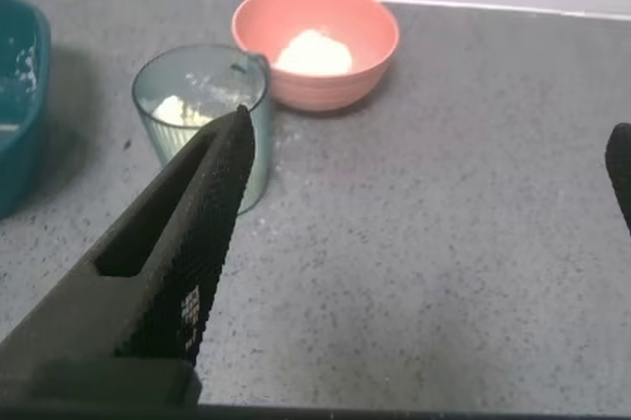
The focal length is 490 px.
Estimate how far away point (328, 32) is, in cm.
49.6
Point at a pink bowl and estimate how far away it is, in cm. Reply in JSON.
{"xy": [327, 8], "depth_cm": 48.6}
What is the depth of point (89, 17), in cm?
51.5
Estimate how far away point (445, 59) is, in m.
0.550
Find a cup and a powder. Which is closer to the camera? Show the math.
Cup: at (204, 80), depth ~ 35.2 cm
Powder: at (314, 54), depth ~ 49.3 cm
Comparison: 35.2 < 49.3
Answer: cup
